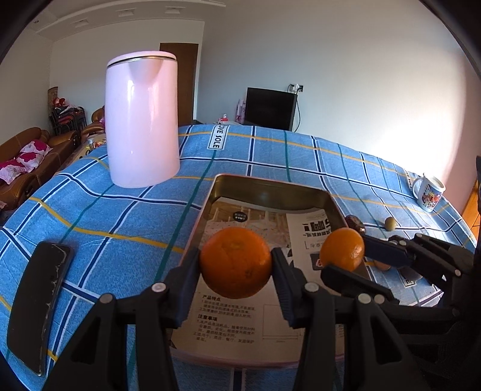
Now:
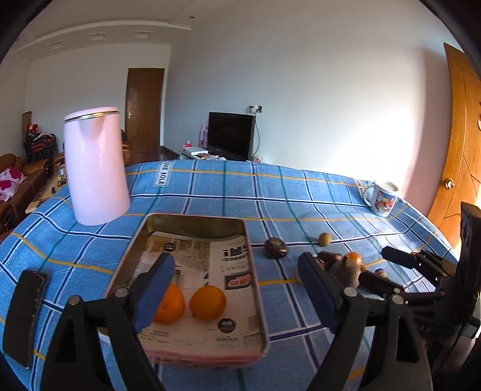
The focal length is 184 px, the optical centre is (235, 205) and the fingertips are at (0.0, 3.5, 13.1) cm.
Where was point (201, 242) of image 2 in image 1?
[275, 213]
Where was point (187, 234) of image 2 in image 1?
[259, 202]
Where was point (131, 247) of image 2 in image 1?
[202, 211]
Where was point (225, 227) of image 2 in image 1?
[305, 198]
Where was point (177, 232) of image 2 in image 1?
[247, 199]
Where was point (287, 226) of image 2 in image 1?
[354, 205]
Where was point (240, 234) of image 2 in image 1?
[319, 207]
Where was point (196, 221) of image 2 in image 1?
[273, 188]
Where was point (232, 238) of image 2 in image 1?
[311, 211]
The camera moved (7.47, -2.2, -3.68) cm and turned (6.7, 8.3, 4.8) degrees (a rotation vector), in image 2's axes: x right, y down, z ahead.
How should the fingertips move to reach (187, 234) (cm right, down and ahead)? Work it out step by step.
Same point in image 1: (259, 202)
Lens distortion: small
With the camera's turn undone = (259, 202) rotated by (-6.7, -8.3, -4.8) degrees = (233, 223)
Disparity in x = 233 − 187 = 46 px
Pixels from centre = 233 − 235 = -2 px
Depth = (focal length × move right − pixels from centre × move ahead) / disparity = (184 × 7.47 − (-2) × (-3.68)) / 46 = (1374.48 − 7.36) / 46 = 1367.12 / 46 = 29.7 cm
Right of the camera ≈ -8.0 cm
Down from the camera ≈ 4.7 cm
From the fingertips = (right, down, depth) − fingertips = (-8.0, 4.7, 29.7) − (0.0, 3.5, 13.1) = (-8.0, 1.2, 16.6) cm
If I closed now, would that point be between the fingertips? no
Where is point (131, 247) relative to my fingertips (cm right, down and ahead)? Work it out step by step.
Same point in image 1: (202, 211)
Lens distortion: too large to triangulate
Depth by eye ≈ 19.4 cm
Right of the camera ≈ -12.6 cm
Down from the camera ≈ 5.0 cm
From the fingertips = (right, down, depth) − fingertips = (-12.6, 5.0, 19.4) − (0.0, 3.5, 13.1) = (-12.6, 1.5, 6.3) cm
If I closed now, would that point be between the fingertips? no
